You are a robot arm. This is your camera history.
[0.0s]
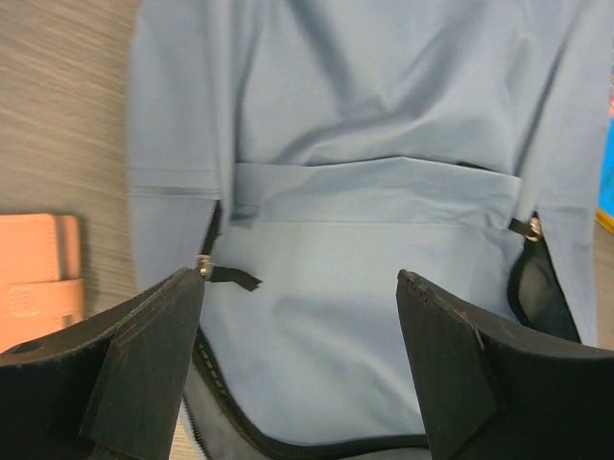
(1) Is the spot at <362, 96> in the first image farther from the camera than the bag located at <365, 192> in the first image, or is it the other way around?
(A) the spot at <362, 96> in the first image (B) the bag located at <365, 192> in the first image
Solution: (B) the bag located at <365, 192> in the first image
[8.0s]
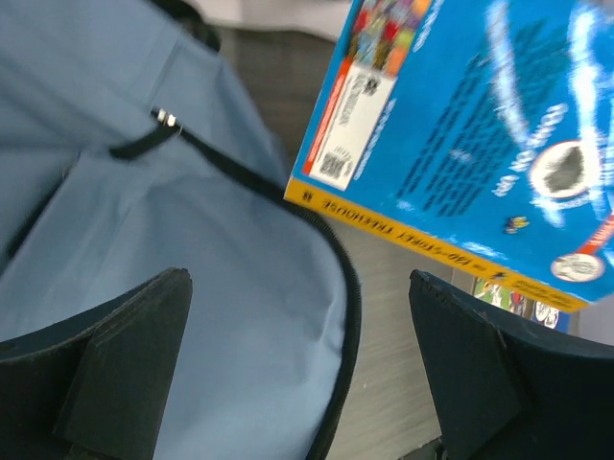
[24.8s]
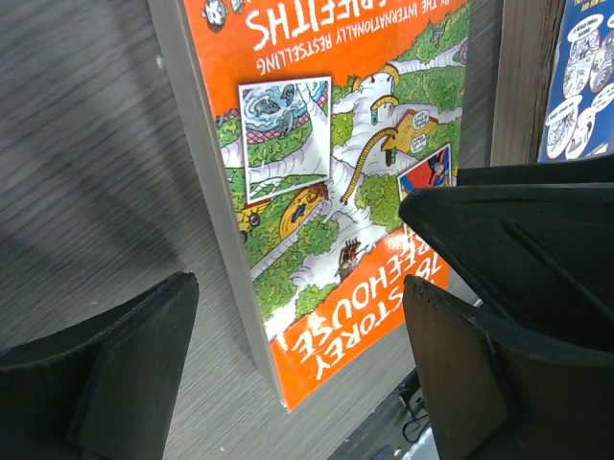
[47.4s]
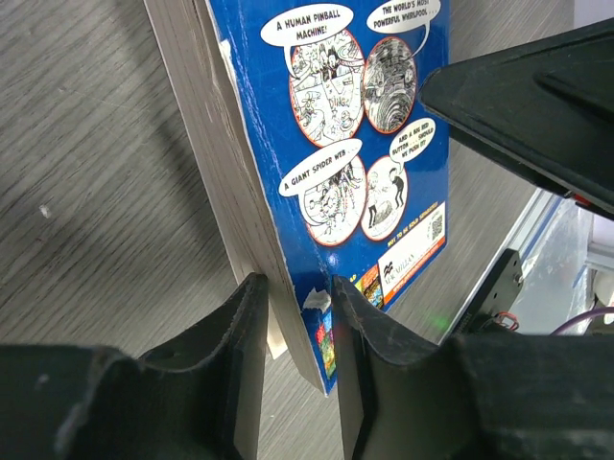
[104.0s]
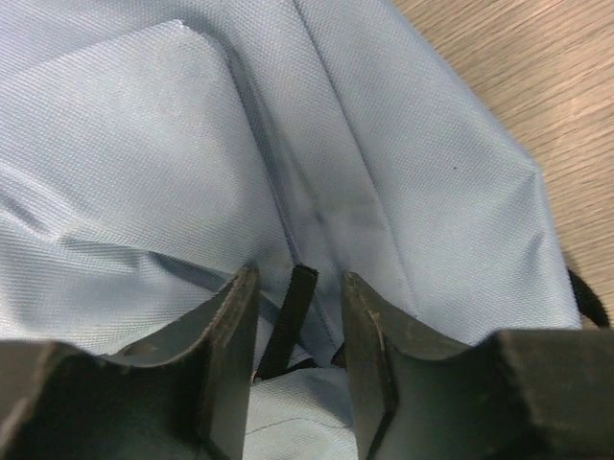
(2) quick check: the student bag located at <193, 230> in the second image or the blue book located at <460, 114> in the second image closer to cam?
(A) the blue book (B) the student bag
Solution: (A) the blue book
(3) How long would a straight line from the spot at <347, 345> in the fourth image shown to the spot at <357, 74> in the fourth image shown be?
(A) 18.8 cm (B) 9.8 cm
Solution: (B) 9.8 cm
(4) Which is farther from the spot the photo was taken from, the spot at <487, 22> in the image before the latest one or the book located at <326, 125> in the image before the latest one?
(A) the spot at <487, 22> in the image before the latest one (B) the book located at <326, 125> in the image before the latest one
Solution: (A) the spot at <487, 22> in the image before the latest one
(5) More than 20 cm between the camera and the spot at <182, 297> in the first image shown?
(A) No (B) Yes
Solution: (A) No
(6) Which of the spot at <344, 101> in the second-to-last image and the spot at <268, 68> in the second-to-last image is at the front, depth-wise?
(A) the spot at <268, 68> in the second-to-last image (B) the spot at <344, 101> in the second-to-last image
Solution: (A) the spot at <268, 68> in the second-to-last image
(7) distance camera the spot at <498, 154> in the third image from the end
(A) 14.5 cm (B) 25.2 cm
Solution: (B) 25.2 cm
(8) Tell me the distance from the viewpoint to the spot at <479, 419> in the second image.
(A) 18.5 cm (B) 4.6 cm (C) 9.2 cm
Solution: (C) 9.2 cm
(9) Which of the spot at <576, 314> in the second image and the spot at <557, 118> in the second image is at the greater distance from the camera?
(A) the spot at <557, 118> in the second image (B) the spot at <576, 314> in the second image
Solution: (B) the spot at <576, 314> in the second image
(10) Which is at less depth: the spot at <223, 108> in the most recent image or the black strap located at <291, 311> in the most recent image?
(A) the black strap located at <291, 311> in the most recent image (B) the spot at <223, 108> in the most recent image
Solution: (B) the spot at <223, 108> in the most recent image
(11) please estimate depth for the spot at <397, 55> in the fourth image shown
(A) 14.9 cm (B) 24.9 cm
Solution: (A) 14.9 cm
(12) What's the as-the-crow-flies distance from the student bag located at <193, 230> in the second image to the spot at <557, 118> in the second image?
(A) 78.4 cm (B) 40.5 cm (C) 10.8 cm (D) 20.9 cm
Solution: (D) 20.9 cm
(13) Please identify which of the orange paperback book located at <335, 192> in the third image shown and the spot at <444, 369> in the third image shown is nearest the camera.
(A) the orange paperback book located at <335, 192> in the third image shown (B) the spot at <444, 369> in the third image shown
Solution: (B) the spot at <444, 369> in the third image shown
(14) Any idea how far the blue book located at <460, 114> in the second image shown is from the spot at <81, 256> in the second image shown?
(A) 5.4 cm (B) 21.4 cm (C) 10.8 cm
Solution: (B) 21.4 cm
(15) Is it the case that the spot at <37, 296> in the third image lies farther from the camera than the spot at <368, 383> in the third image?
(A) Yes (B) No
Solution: (B) No
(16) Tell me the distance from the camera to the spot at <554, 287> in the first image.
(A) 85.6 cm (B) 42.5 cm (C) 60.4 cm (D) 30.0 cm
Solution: (D) 30.0 cm
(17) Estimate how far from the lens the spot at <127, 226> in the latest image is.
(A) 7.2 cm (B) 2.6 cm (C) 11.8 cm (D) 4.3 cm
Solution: (C) 11.8 cm
